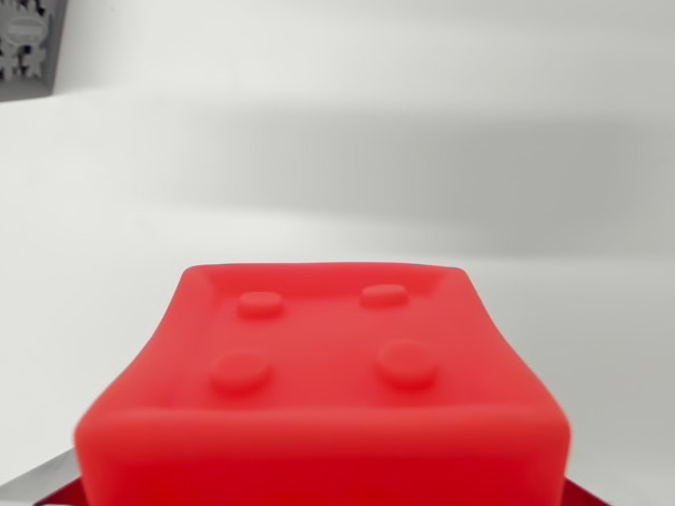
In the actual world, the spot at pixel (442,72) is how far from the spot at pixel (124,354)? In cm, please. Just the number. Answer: 19.2
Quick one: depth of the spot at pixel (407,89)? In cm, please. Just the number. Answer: 23.2
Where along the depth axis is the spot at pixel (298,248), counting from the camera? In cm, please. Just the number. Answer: 25.2
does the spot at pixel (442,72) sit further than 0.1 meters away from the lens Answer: yes
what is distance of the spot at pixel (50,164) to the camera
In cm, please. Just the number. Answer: 24.2
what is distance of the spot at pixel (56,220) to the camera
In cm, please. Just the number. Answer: 24.9
